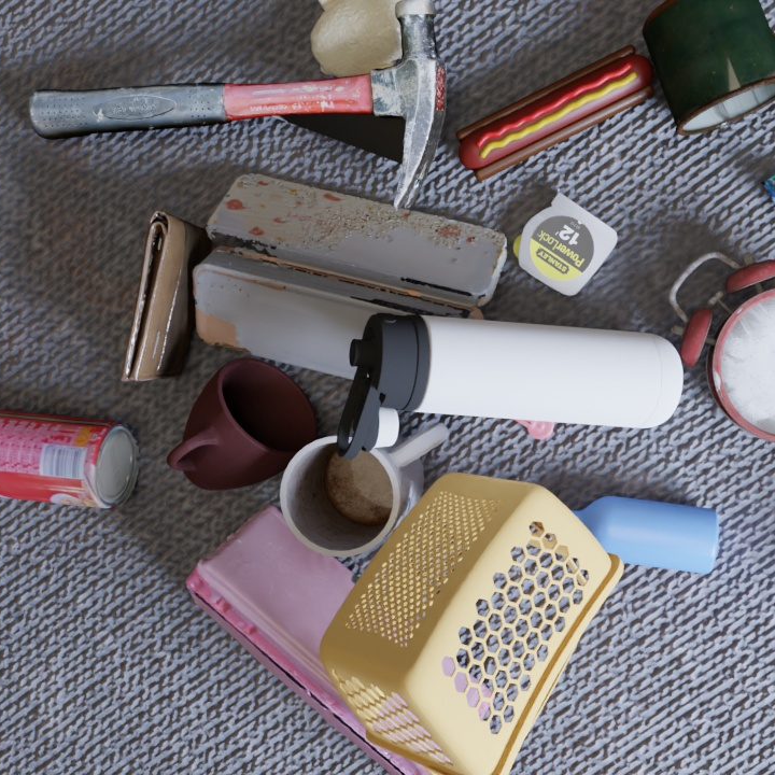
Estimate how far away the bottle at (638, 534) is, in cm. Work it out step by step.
Edge pixels: (573, 513), (719, 533)
Physical size ≈ 10.9 cm
Apparent size = sqrt((719 - 573)^2 + (533 - 513)^2) = 147 px
Focal length ≈ 990 px
Depth = focal length * physical size / apparent size = 990 * 10.9 / 147 = 73.4 cm
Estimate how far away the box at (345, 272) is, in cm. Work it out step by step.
Edge pixels: (206, 224), (494, 292)
Physical size ≈ 22.2 cm
Apparent size = sqrt((494 - 206)^2 + (292 - 224)^2) = 296 px
Depth = focal length * physical size / apparent size = 990 * 22.2 / 296 = 74.2 cm
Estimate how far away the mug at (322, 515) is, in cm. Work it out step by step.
Edge pixels: (291, 532), (448, 429)
Physical size ≈ 13.6 cm
Apparent size = sqrt((448 - 291)^2 + (532 - 429)^2) = 188 px
Depth = focal length * physical size / apparent size = 990 * 13.6 / 188 = 71.6 cm
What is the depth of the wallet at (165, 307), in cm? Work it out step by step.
Edge pixels: (182, 220), (153, 379)
Physical size ≈ 11.9 cm
Apparent size = sqrt((182 - 153)^2 + (379 - 220)^2) = 162 px
Depth = focal length * physical size / apparent size = 990 * 11.9 / 162 = 72.7 cm
